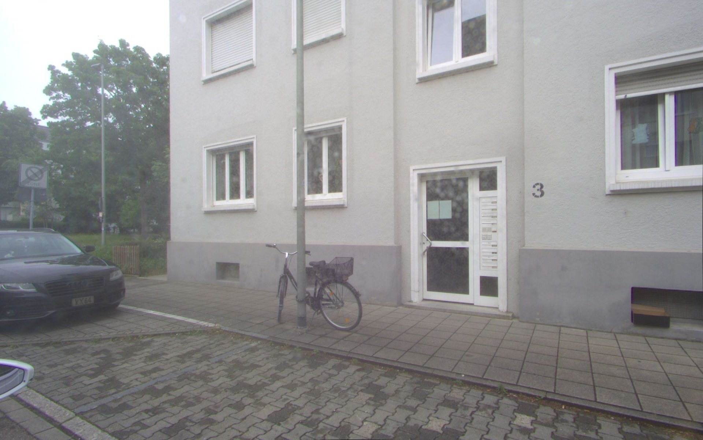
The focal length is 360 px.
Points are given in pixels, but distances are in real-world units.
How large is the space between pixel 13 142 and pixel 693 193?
1805 inches

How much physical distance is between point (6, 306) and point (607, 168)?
814 cm

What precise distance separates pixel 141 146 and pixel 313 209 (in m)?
22.7

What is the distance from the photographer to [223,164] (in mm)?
9417

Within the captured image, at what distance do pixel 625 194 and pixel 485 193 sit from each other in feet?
5.94

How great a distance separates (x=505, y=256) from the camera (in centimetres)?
543

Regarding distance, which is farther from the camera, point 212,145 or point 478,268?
point 212,145

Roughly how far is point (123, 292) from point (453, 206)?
5.74 m

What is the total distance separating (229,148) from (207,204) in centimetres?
144

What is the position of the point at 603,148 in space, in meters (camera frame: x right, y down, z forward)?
(3.30, -0.98, 4.71)

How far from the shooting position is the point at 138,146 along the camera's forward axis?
83.4 feet

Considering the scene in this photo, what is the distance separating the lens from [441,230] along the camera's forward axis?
6142 millimetres

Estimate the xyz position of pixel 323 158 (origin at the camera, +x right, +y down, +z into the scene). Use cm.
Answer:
(-61, -140, 777)

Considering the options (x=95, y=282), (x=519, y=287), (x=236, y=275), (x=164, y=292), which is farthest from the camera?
(x=236, y=275)

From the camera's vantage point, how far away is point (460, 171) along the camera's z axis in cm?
588

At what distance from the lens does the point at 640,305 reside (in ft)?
15.1

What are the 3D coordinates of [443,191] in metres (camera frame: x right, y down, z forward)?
(1.58, -0.58, 6.16)

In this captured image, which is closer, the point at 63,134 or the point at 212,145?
the point at 212,145

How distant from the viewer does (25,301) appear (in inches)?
192

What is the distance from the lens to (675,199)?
4.34 metres

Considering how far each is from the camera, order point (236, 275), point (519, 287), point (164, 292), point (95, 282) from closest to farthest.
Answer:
1. point (519, 287)
2. point (95, 282)
3. point (164, 292)
4. point (236, 275)

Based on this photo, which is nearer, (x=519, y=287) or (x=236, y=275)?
(x=519, y=287)

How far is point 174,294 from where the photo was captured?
753 cm
